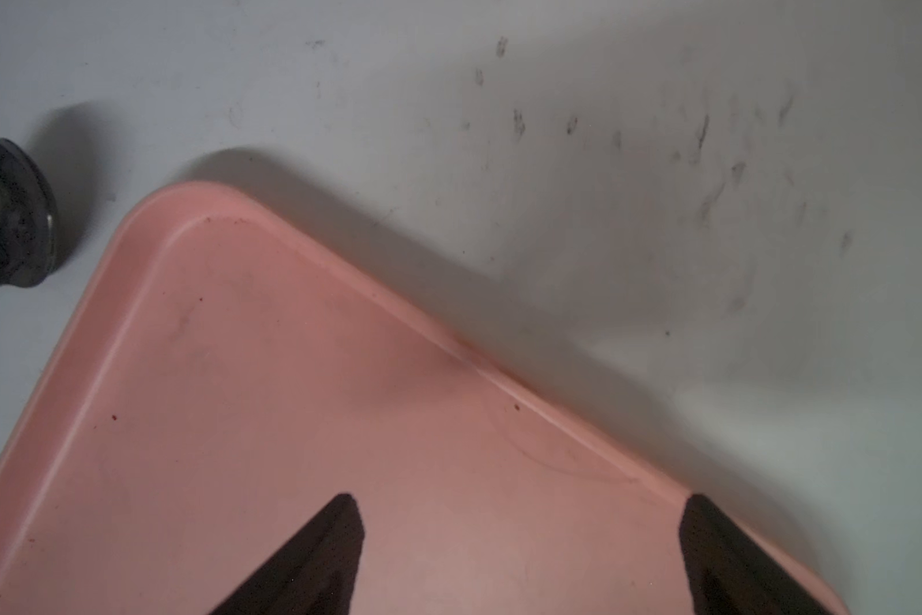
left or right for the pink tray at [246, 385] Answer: Left.
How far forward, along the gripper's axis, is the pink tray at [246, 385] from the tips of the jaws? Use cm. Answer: ~4.6 centimetres.
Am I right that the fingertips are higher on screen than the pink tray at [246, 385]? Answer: No.
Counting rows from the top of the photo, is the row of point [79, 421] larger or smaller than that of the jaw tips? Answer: Smaller.
